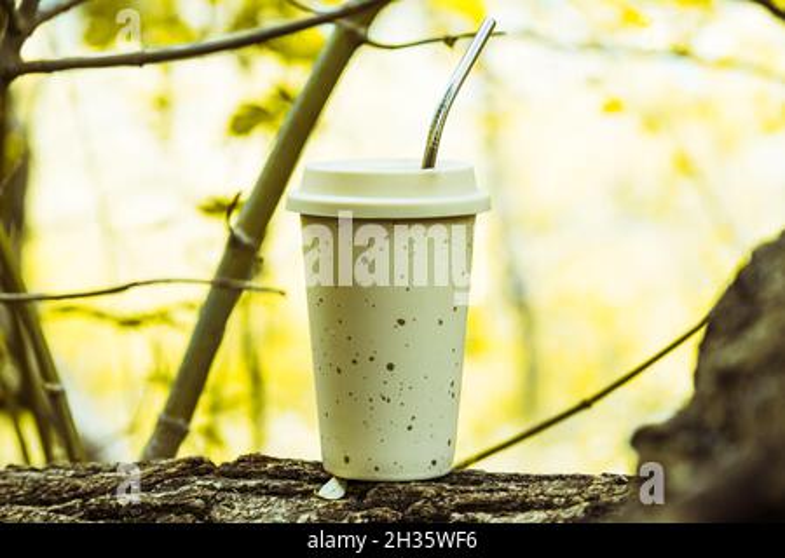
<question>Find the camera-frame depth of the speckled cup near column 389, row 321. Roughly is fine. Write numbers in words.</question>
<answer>Seventy-six centimetres</answer>
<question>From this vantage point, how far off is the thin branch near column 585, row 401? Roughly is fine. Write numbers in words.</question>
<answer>Eighty-three centimetres</answer>
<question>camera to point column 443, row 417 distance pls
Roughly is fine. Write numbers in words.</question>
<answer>Seventy-nine centimetres</answer>
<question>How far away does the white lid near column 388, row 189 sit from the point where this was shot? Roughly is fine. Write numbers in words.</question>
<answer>Seventy-five centimetres</answer>
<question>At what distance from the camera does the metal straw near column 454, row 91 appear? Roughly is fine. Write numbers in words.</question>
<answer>Seventy-six centimetres</answer>
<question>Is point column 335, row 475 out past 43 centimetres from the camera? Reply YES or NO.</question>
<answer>YES</answer>
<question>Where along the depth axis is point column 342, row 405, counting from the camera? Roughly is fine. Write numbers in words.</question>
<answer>Seventy-eight centimetres</answer>
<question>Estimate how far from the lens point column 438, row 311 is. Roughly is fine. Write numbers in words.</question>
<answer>Seventy-seven centimetres</answer>
